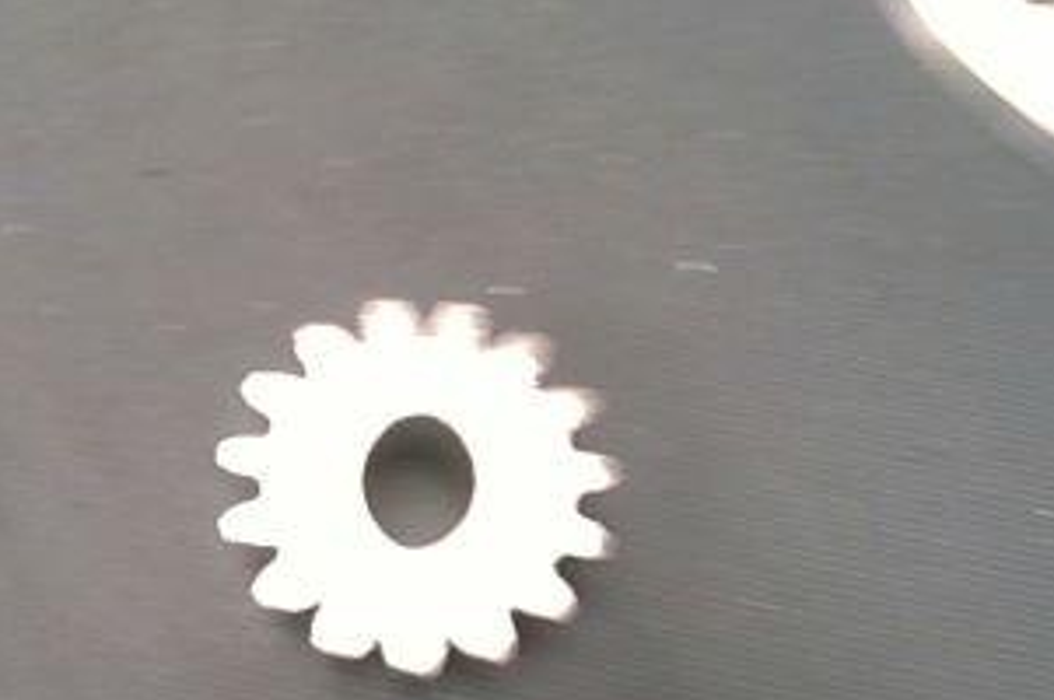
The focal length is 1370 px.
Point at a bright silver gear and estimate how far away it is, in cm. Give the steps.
Position in the image: (414, 600)
Edges: (257, 488), (607, 488)
Apparent span = 607 - 257 = 350 px
True span: about 3.8 cm
Depth = focal length * true span / apparent span = 1370 * 3.8 / 350 = 14.9 cm
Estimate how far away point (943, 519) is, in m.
0.173
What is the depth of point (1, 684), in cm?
16.7
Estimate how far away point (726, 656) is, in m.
0.169
